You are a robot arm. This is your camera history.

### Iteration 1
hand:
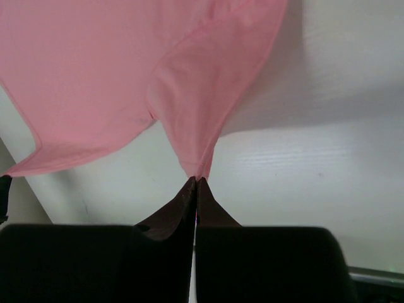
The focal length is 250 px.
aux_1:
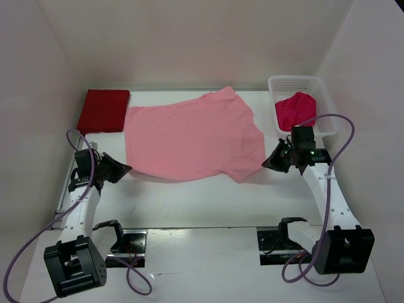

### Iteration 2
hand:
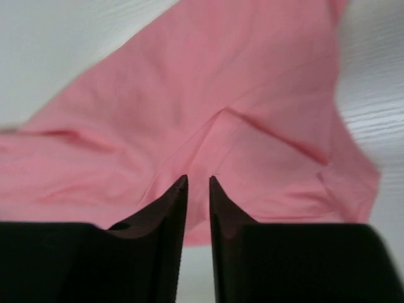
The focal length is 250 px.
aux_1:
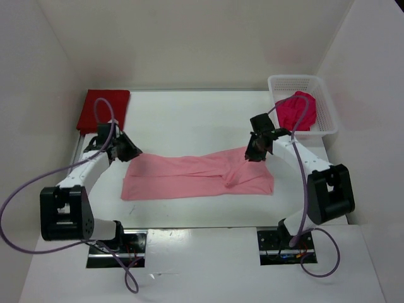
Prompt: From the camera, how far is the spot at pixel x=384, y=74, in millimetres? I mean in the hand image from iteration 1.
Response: 192mm.

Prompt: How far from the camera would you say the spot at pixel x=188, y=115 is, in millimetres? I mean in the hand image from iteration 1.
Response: The depth is 281mm.

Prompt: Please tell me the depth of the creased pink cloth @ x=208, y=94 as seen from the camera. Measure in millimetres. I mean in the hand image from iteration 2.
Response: Maybe 190mm.

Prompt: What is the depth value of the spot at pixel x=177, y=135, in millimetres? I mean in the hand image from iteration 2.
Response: Around 214mm.

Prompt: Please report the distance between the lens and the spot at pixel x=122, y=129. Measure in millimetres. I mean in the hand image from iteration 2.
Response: Its depth is about 222mm.

